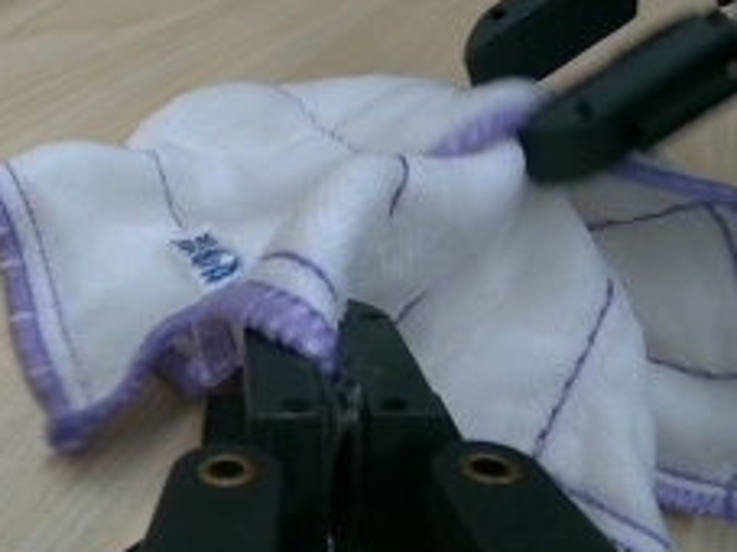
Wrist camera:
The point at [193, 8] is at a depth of 25.5 centimetres.
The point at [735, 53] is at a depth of 14.1 centimetres.
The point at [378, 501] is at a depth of 7.6 centimetres.
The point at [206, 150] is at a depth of 17.4 centimetres.
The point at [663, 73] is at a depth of 12.9 centimetres.
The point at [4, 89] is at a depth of 19.3 centimetres.
